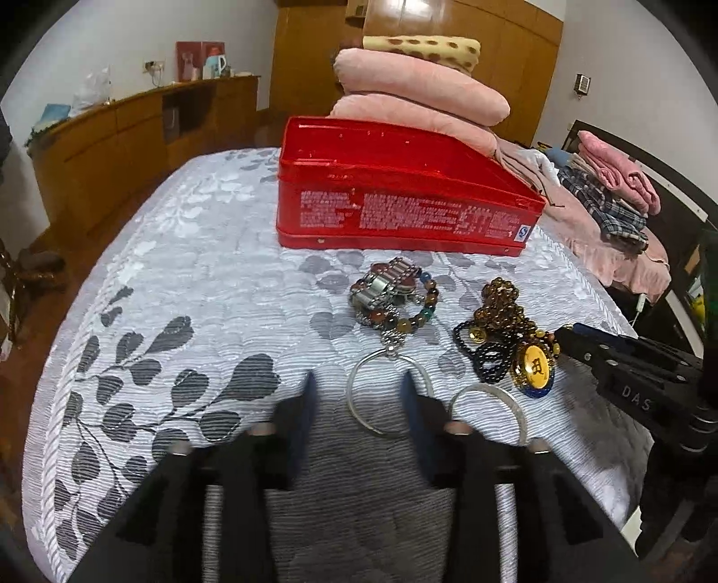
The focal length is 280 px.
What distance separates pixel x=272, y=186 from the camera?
28.0 centimeters from the camera.
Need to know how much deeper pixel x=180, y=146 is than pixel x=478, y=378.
The gap is 116.4 centimeters.
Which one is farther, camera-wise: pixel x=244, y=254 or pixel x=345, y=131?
That's pixel x=345, y=131.
